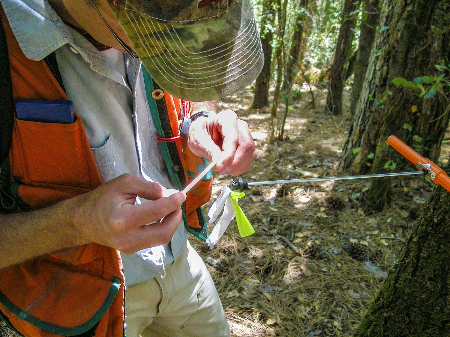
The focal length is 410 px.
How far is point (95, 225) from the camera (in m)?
0.584
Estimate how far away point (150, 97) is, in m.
0.777
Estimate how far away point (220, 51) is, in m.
0.630
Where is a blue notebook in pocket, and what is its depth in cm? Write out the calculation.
Position in the image: (45, 111)
Edge pixels: (16, 109), (74, 112)
Size in the image = sqrt((74 - 16)^2 + (112 - 109)^2) = 58 px
True size ≈ 8.3 cm
Distance from the camera = focal length * true size / size in the image = 410 * 8.3 / 58 = 58.7 cm
